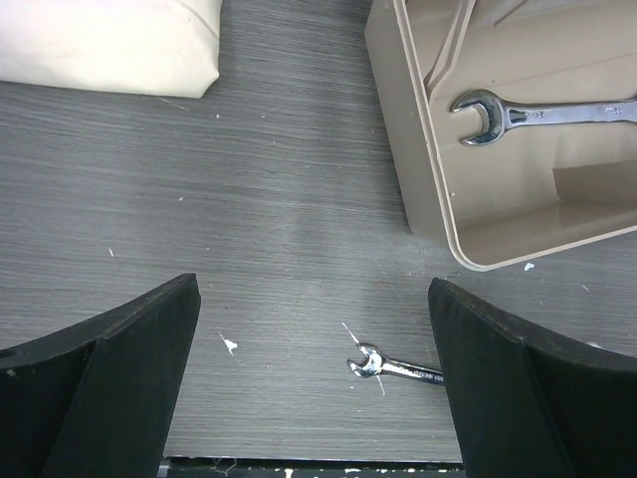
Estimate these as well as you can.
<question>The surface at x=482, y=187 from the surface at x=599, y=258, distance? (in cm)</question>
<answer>14.3 centimeters</answer>
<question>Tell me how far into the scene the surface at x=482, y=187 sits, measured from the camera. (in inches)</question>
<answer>13.6 inches</answer>
